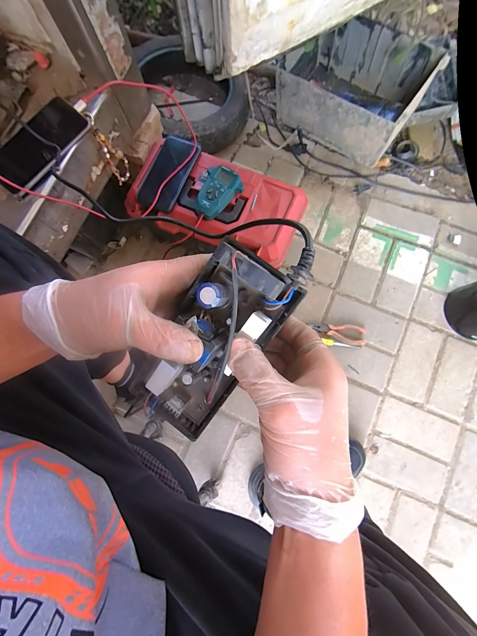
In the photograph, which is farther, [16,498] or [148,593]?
[148,593]

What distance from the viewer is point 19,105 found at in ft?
1.41

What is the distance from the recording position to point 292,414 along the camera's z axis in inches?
6.37

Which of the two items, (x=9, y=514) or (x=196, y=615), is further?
(x=196, y=615)

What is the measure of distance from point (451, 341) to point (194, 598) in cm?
74.3

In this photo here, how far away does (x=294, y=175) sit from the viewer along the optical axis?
761 mm

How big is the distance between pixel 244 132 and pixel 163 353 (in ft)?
2.73

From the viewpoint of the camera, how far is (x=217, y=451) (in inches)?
25.22

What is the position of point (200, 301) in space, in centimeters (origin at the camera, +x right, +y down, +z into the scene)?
(-2.7, -1.2, 19.6)

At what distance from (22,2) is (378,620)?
2.636 feet

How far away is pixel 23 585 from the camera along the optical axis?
0.16 m

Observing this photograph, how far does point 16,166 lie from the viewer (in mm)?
484

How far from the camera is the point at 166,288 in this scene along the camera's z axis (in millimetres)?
203

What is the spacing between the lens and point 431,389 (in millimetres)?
655

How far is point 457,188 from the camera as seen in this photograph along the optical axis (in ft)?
2.52

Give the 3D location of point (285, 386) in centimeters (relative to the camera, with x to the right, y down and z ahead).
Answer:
(3.0, 4.3, 17.3)

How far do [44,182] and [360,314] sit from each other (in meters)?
0.70

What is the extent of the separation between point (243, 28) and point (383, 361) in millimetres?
680

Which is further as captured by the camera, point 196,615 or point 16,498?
point 196,615

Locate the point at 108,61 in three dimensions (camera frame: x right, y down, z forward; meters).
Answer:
(-0.209, -0.412, 0.436)

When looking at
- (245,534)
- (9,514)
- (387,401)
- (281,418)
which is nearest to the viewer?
(281,418)

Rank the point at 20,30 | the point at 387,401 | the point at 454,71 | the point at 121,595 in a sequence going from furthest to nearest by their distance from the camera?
the point at 454,71, the point at 387,401, the point at 20,30, the point at 121,595

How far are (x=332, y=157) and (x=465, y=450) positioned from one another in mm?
830
